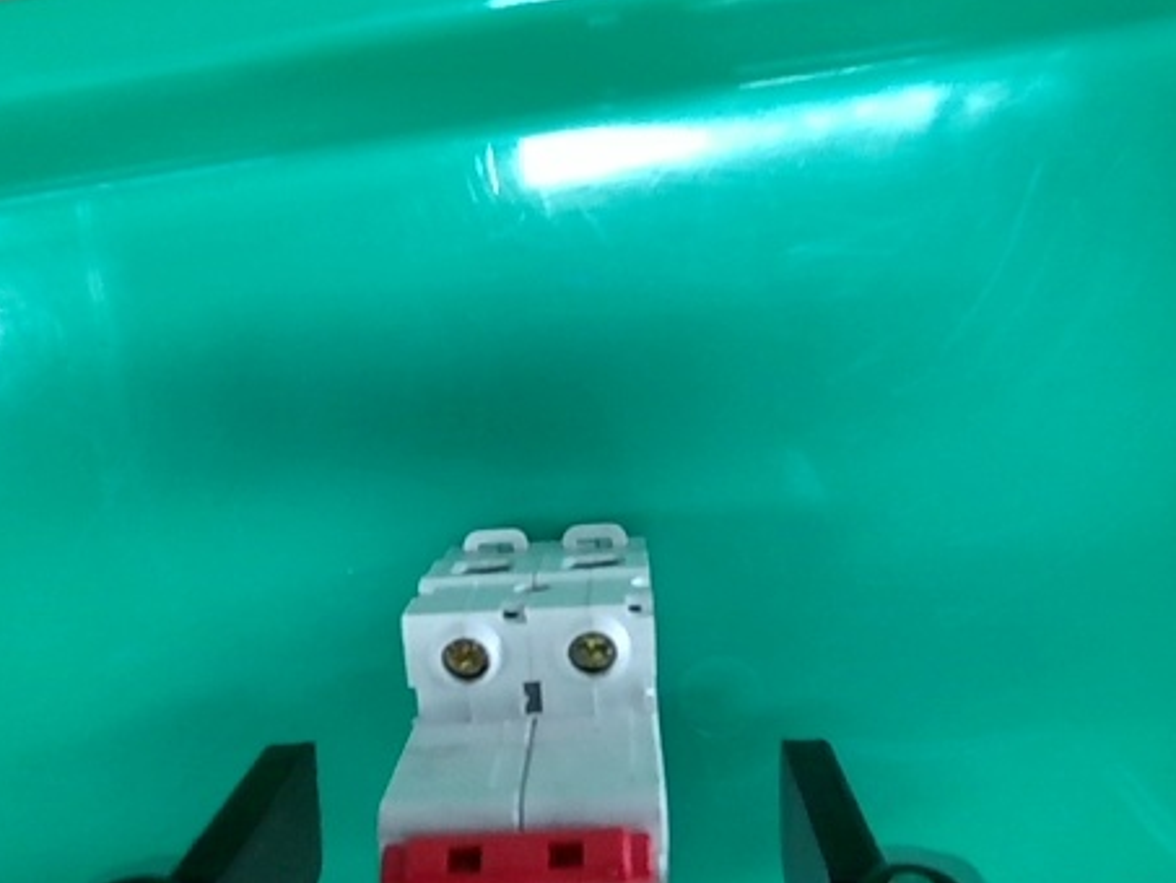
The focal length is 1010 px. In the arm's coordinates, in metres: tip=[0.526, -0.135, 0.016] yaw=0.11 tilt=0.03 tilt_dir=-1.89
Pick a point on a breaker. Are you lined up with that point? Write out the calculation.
Breaker: pixel (525, 783)
Spot straight below the gripper: (547, 777)
Error right in the picture ≈ 0.000 m
Error up in the picture ≈ 0.017 m
Picture right, in the arm's axes = (cos(yaw), sin(yaw)) = (cos(0.11), sin(0.11)) = (0.994, 0.110)
Picture up, in the arm's axes = (-sin(yaw), cos(yaw)) = (-0.110, 0.994)
Move = error right × picture right + error up × picture up = 0.000 × (0.994, 0.110) + 0.017 × (-0.110, 0.994) = (-0.002, 0.017) m
Target = tip + move = (0.526, -0.135) + (-0.002, 0.017) = (0.524, -0.118) m
Distance to move = √((-0.002)² + 0.017²) = 0.017 m
Lined up (within 0.02 m)? 0.017 < 0.02, so yes
